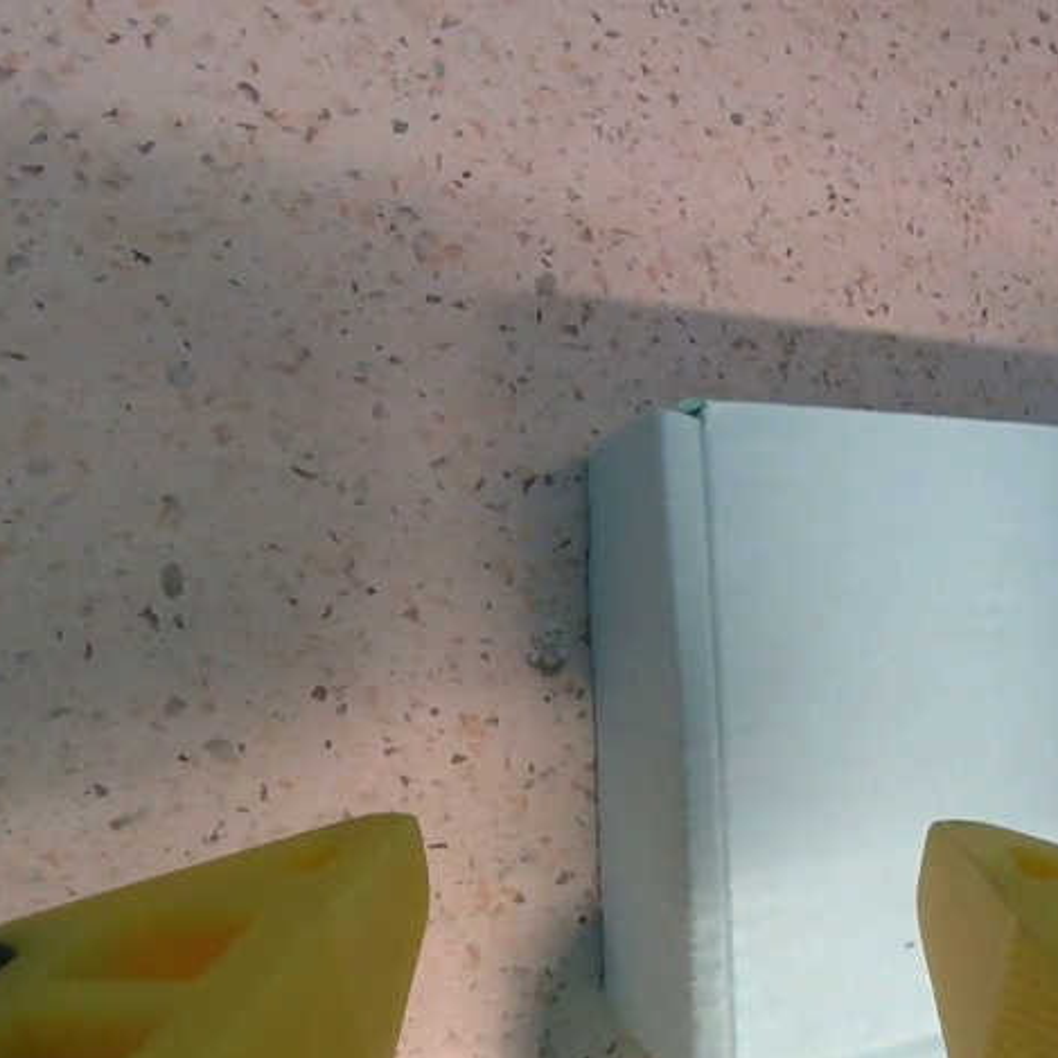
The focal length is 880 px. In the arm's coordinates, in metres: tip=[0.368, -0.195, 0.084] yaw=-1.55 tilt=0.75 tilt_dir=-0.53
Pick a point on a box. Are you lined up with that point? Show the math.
Box: pixel (966, 723)
Spot straight below the gripper: (500, 785)
Error right in the picture ≈ 0.069 m
Error up in the picture ≈ 0.012 m
Picture right, in the arm's axes = (cos(yaw), sin(yaw)) = (cos(-1.55), sin(-1.55)) = (0.021, -1.000)
Picture up, in the arm's axes = (-sin(yaw), cos(yaw)) = (1.000, 0.021)
Move = error right · picture right + error up · picture up = 0.069 · (0.021, -1.000) + 0.012 · (1.000, 0.021) = (0.013, -0.069) m
Goal = tip + move = (0.368, -0.195) + (0.013, -0.069) = (0.381, -0.264) m
Length of the move = √(0.013² + (-0.069)²) = 0.070 m
Lined up (within 0.02 m)? 0.070 ≥ 0.02, so no
